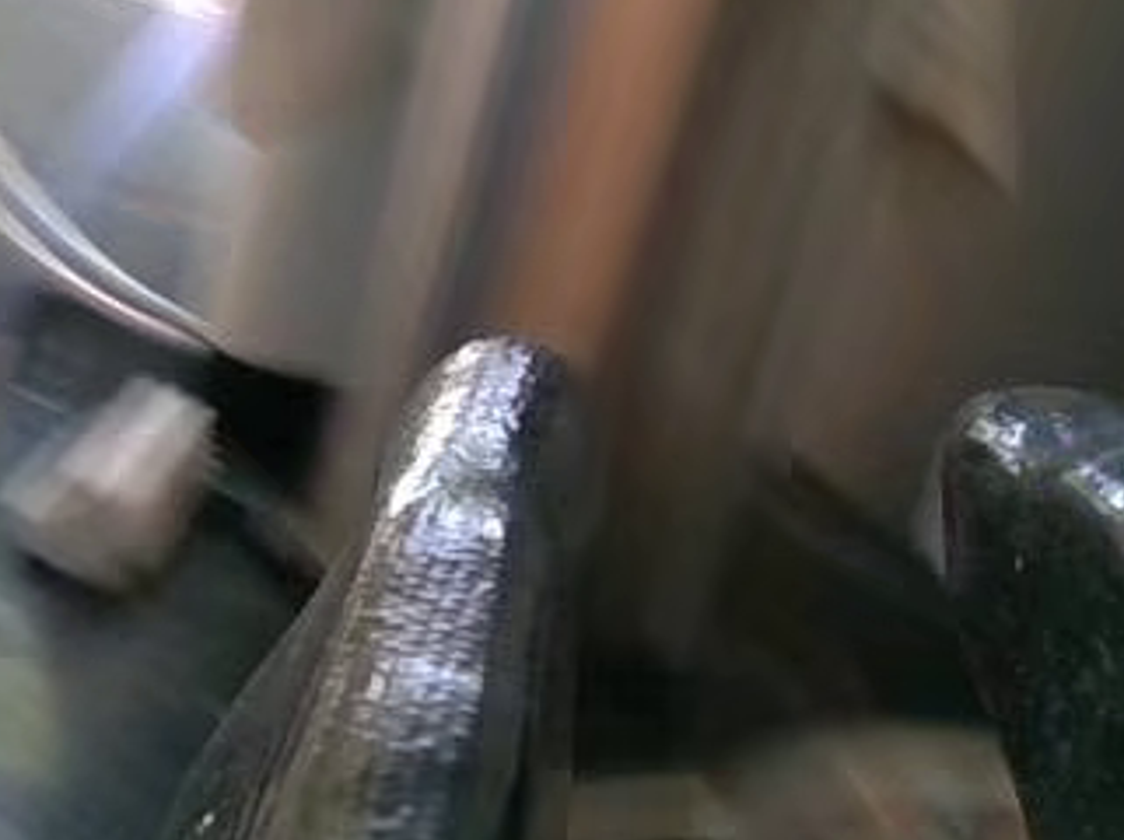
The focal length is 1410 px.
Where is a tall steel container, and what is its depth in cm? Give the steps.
Location: (625, 61)
Edge pixels: (407, 108), (857, 210)
Span in the image = √((857 − 407)² + (210 − 108)²) = 461 px
True span ≈ 11.7 cm
Distance from the camera = focal length × true span ÷ span in the image = 1410 × 11.7 ÷ 461 = 35.8 cm
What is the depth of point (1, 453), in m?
0.402
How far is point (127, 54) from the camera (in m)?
0.512
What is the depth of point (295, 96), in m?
0.417
